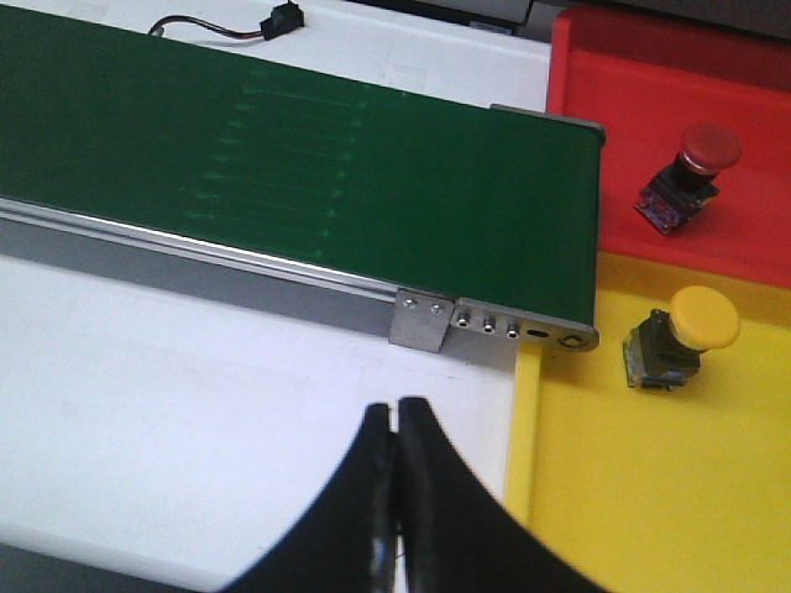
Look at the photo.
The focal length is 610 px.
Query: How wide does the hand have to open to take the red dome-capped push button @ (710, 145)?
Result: About 3.7 cm
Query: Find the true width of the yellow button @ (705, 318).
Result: About 3.7 cm
